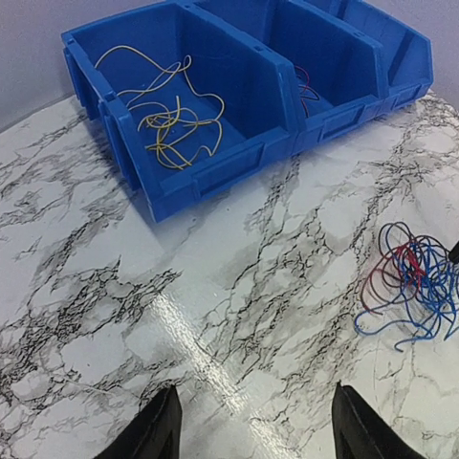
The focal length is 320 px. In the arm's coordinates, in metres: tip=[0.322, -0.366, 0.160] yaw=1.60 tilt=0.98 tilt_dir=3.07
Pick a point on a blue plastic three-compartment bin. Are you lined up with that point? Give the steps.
Blue plastic three-compartment bin: pixel (367, 64)
Spot straight below the gripper: (231, 407)
Offset right in the image ≈ 0.148 m
Offset up in the image ≈ 0.343 m
Image right, in the arm's axes = (cos(yaw), sin(yaw)) = (cos(1.60), sin(1.60)) = (-0.029, 1.000)
Image up, in the arm's axes = (-sin(yaw), cos(yaw)) = (-1.000, -0.029)
Move = offset right · image right + offset up · image up = 0.148 · (-0.029, 1.000) + 0.343 · (-1.000, -0.029) = (-0.347, 0.138) m
Target = tip + move = (0.322, -0.366) + (-0.347, 0.138) = (-0.025, -0.228) m
Distance to move = √((-0.347)² + 0.138²) = 0.373 m
Lined up (within 0.02 m)? 0.373 ≥ 0.02, so no
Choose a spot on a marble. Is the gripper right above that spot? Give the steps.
Marble: pixel (82, 306)
Spot straight below the gripper: (231, 407)
Offset right in the image ≈ -0.128 m
Offset up in the image ≈ 0.074 m
Image right, in the arm's axes = (cos(yaw), sin(yaw)) = (cos(1.60), sin(1.60)) = (-0.029, 1.000)
Image up, in the arm's axes = (-sin(yaw), cos(yaw)) = (-1.000, -0.029)
Move = offset right · image right + offset up · image up = -0.128 · (-0.029, 1.000) + 0.074 · (-1.000, -0.029) = (-0.070, -0.130) m
Target = tip + move = (0.322, -0.366) + (-0.070, -0.130) = (0.252, -0.496) m
Distance to move = √((-0.070)² + (-0.130)²) = 0.148 m
Lined up (within 0.02 m)? 0.148 ≥ 0.02, so no
